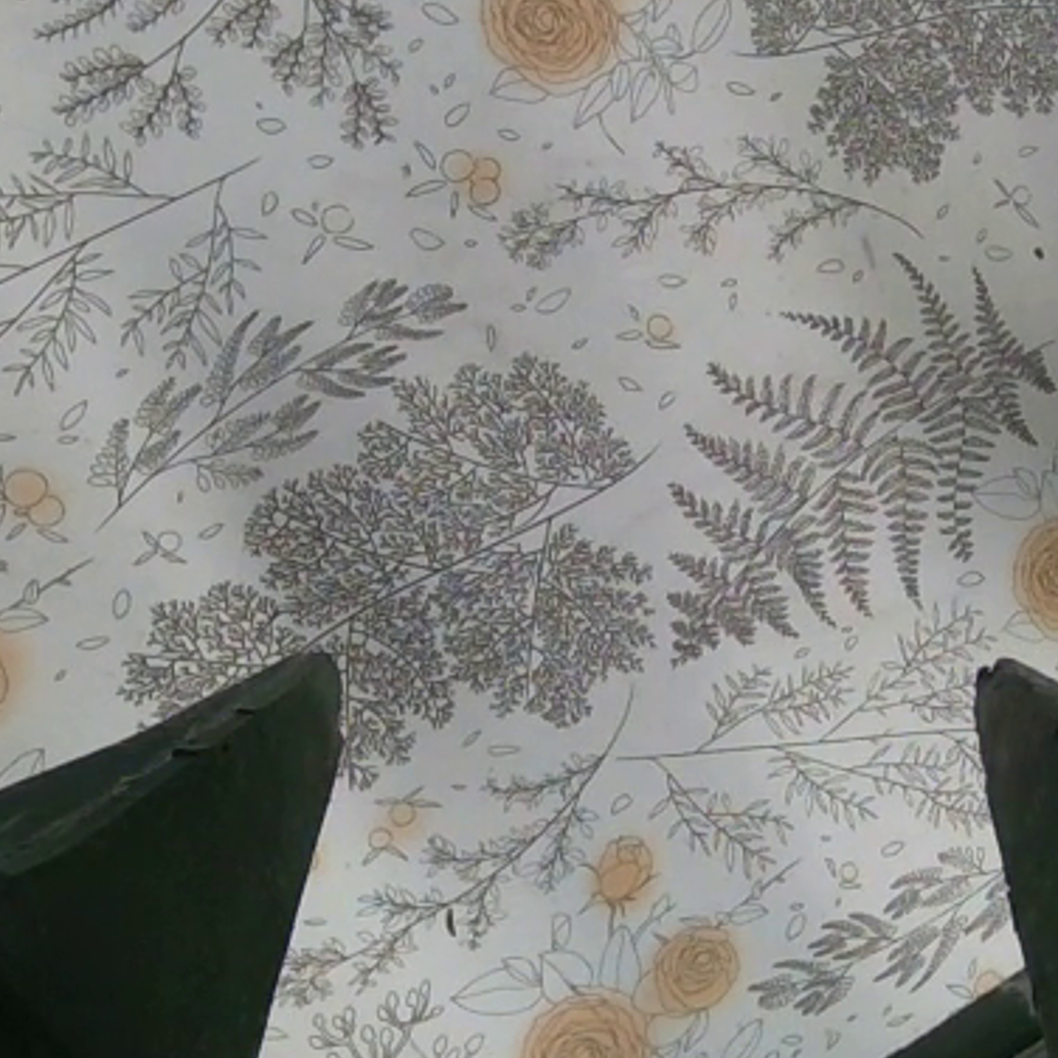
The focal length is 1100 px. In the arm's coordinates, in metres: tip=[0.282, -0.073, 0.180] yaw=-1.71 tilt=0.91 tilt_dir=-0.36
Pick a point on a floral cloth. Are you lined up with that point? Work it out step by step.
Floral cloth: pixel (620, 299)
Spot straight below the gripper: (493, 613)
Offset right in the image ≈ 0.035 m
Offset up in the image ≈ 0.092 m
Image right, in the arm's axes = (cos(yaw), sin(yaw)) = (cos(-1.71), sin(-1.71)) = (-0.139, -0.990)
Image up, in the arm's axes = (-sin(yaw), cos(yaw)) = (0.990, -0.139)
Move = offset right × image right + offset up × image up = 0.035 × (-0.139, -0.990) + 0.092 × (0.990, -0.139) = (0.086, -0.047) m
Goal = tip + move = (0.282, -0.073) + (0.086, -0.047) = (0.368, -0.120) m
Distance to move = √(0.086² + (-0.047)²) = 0.098 m
Lined up (within 0.02 m)? 0.098 ≥ 0.02, so no
